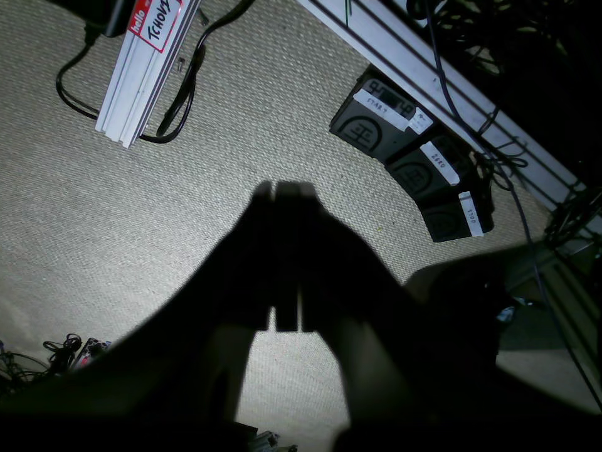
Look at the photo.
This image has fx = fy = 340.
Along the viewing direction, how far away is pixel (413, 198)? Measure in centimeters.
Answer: 65.5 cm
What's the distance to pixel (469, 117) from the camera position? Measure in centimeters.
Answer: 51.0 cm
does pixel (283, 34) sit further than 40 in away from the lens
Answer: No
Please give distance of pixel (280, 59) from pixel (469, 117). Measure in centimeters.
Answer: 30.8 cm
